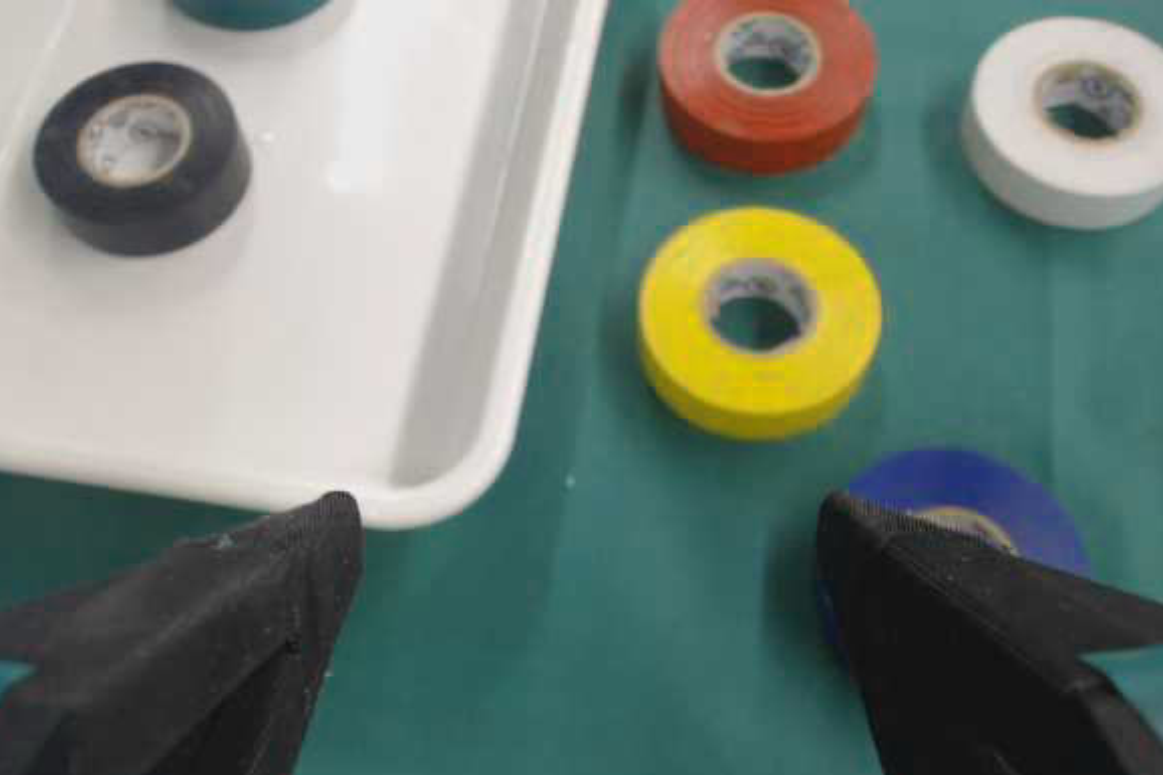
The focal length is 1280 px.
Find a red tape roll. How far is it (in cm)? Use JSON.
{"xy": [785, 129], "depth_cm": 42.2}
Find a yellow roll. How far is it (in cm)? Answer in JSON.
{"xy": [745, 252], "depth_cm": 40.2}
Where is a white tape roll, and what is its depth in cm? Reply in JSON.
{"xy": [1085, 115], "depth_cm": 44.5}
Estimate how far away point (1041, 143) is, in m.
0.418
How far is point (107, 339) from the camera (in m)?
0.408
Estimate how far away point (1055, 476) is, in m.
0.388
